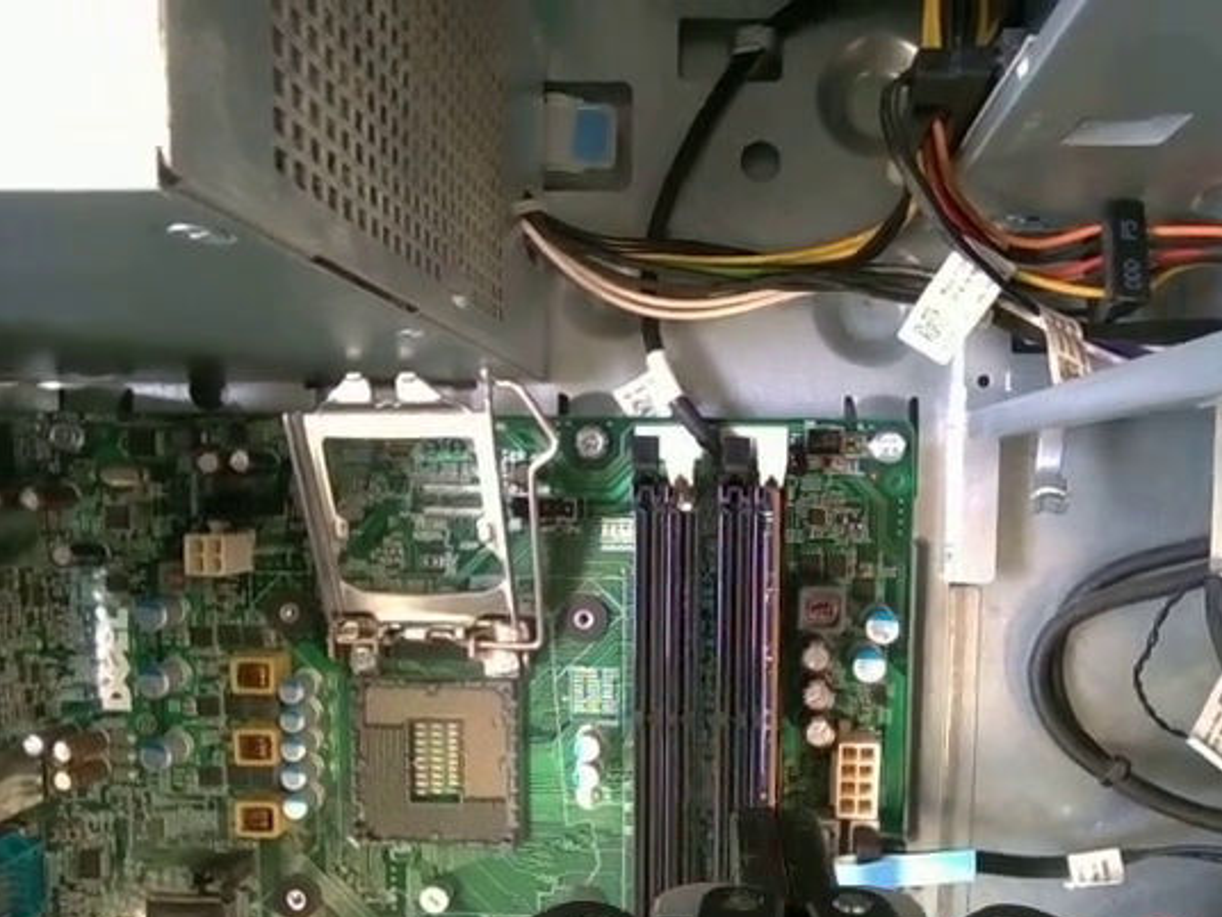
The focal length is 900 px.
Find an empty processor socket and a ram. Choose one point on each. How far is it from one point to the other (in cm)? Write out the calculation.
Empty processor socket: at (427, 753), depth ~ 22.7 cm
Ram: at (771, 708), depth ~ 21.4 cm
Difference across the image ~ 8.7 cm
Depth difference = 22.7 - 21.4 = 1.3 cm
Distance = sqrt(difference across the image**2 + depth difference**2) = sqrt(8.7**2 + 1.3**2) = 8.8 cm
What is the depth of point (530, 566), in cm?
21.9
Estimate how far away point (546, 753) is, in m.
0.227
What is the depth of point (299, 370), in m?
0.201
